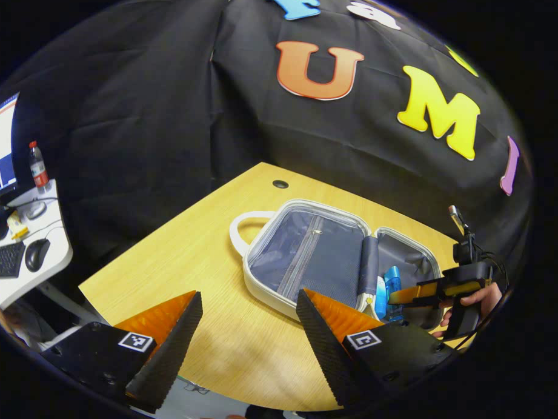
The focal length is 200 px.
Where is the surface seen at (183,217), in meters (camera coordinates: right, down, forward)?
(-0.201, 0.019, 0.372)

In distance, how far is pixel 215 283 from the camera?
26.4 centimetres

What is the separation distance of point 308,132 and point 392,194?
0.391 meters

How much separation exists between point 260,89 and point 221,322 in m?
0.754

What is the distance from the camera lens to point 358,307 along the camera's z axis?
22.2 centimetres

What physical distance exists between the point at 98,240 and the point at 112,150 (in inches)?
17.73

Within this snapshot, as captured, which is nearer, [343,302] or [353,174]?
[343,302]

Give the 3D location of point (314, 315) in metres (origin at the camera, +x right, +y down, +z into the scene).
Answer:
(0.025, 0.076, 0.104)

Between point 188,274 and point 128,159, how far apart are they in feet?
1.848

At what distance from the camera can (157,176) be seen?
0.615 meters

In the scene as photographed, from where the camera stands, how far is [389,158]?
55.2 centimetres

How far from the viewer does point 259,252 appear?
27.1cm

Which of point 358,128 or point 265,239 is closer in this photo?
point 265,239

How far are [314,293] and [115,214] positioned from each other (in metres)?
0.798

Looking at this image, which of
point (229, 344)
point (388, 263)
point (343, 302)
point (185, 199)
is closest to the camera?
point (229, 344)

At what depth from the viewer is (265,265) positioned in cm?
25.9

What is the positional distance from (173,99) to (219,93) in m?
0.180

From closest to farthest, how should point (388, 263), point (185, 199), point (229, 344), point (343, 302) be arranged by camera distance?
point (229, 344)
point (343, 302)
point (388, 263)
point (185, 199)

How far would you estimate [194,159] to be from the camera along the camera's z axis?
679 millimetres

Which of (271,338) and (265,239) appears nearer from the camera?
(271,338)

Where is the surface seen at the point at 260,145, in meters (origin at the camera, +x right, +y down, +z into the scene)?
(-0.066, -0.279, 0.695)

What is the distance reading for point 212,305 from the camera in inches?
9.07

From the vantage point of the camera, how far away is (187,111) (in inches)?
22.05
